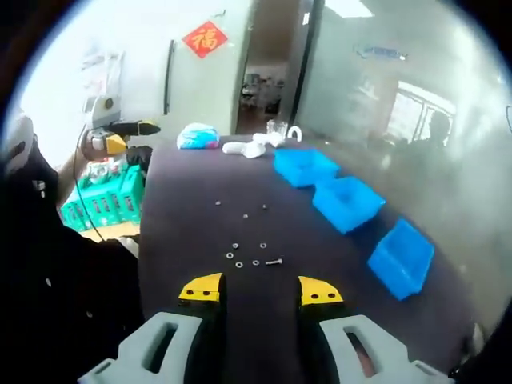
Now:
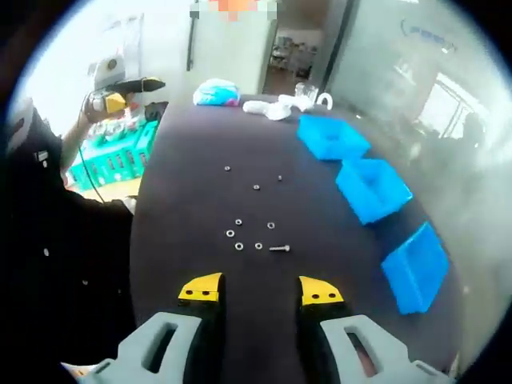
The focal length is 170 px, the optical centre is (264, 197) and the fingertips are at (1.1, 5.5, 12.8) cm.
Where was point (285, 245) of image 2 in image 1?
[278, 258]
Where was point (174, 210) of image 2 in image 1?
[176, 239]
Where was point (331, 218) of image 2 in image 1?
[314, 233]
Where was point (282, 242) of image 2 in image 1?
[275, 257]
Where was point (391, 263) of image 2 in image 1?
[376, 259]
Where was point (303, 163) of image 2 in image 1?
[282, 192]
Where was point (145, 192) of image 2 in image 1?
[146, 226]
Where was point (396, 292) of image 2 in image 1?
[387, 281]
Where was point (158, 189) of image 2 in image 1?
[159, 223]
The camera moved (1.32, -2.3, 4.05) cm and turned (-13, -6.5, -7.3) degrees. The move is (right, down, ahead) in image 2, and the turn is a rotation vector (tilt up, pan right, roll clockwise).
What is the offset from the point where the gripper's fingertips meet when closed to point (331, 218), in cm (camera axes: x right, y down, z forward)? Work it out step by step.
Same point in image 1: (314, 233)
Lens distortion: small
Without the rotation = (314, 233) rotated by (13, 6.5, 7.3) degrees = (331, 202)
Disparity in y = 202 - 218 = -16 px
Pixels from centre = 202 - 197 = 5 px
Depth = (focal length * move down - pixels from centre * move ahead) / disparity = (170 * (-2.3) - 5 * 4.05) / (-16) = (-391 - 20.25) / (-16) = -411.25 / (-16) = 25.7 cm
Right of the camera ~ 10.7 cm
Down from the camera ~ 3.3 cm
From the fingertips = (right, down, depth) - fingertips = (10.7, 3.3, 25.7) - (1.1, 5.5, 12.8) = (9.6, -2.2, 12.9) cm
Is that point where the fingertips would close? no
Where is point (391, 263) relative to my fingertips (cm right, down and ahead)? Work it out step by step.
Same point in image 1: (376, 259)
Lens distortion: large, but it mostly cancels out here
Without the rotation = (376, 259) rotated by (13, 6.5, 7.3) degrees = (390, 236)
Disparity in y = 236 - 263 = -27 px
Pixels from centre = 236 - 197 = 39 px
Depth = (focal length * move down - pixels from centre * move ahead) / disparity = (170 * (-2.3) - 39 * 4.05) / (-27) = (-391 - 157.95) / (-27) = -548.95 / (-27) = 20.3 cm
Right of the camera ~ 20.5 cm
Down from the camera ~ 10.7 cm
From the fingertips = (right, down, depth) - fingertips = (20.5, 10.7, 20.3) - (1.1, 5.5, 12.8) = (19.4, 5.2, 7.5) cm
Is that point where the fingertips would close? no
